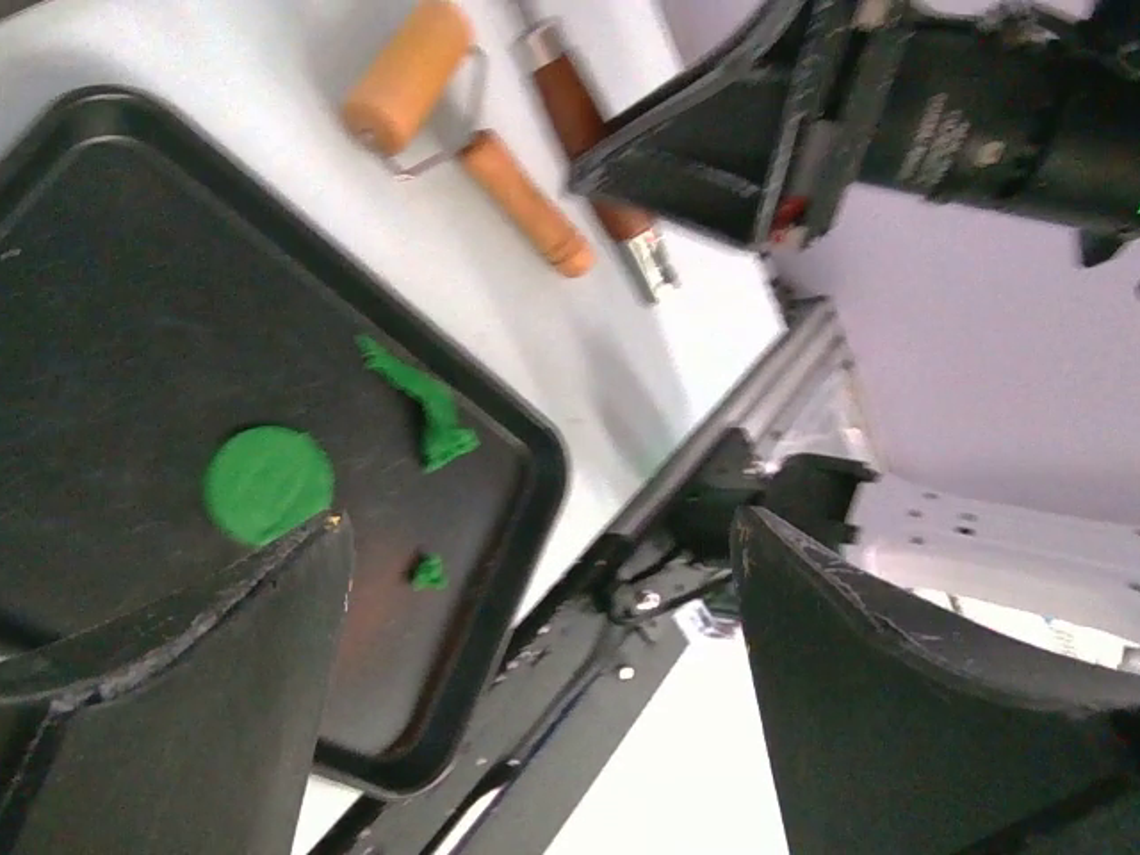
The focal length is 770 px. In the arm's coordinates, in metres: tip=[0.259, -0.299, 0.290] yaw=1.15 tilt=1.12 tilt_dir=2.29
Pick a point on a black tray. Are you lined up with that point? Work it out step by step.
Black tray: pixel (123, 312)
Spot straight below the gripper: (166, 502)
Gap right in the image ≈ -0.021 m
Gap up in the image ≈ 0.089 m
Image right, in the arm's axes = (cos(yaw), sin(yaw)) = (cos(1.15), sin(1.15)) = (0.408, 0.913)
Image up, in the arm's axes = (-sin(yaw), cos(yaw)) = (-0.913, 0.408)
Move = gap right × image right + gap up × image up = -0.021 × (0.408, 0.913) + 0.089 × (-0.913, 0.408) = (-0.090, 0.017) m
Goal = tip + move = (0.259, -0.299) + (-0.090, 0.017) = (0.169, -0.282) m
Length of the move = √((-0.090)² + 0.017²) = 0.092 m
Lined up (within 0.02 m)? 0.092 ≥ 0.02, so no
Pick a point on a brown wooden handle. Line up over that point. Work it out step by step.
Brown wooden handle: pixel (544, 223)
Spot straight below the gripper: (166, 502)
Gap right in the image ≈ 0.219 m
Gap up in the image ≈ 0.179 m
Image right, in the arm's axes = (cos(yaw), sin(yaw)) = (cos(1.15), sin(1.15)) = (0.408, 0.913)
Image up, in the arm's axes = (-sin(yaw), cos(yaw)) = (-0.913, 0.408)
Move = gap right × image right + gap up × image up = 0.219 × (0.408, 0.913) + 0.179 × (-0.913, 0.408) = (-0.074, 0.273) m
Goal = tip + move = (0.259, -0.299) + (-0.074, 0.273) = (0.185, -0.026) m
Length of the move = √((-0.074)² + 0.273²) = 0.283 m
Lined up before moving (within 0.02 m)? 0.283 ≥ 0.02, so no
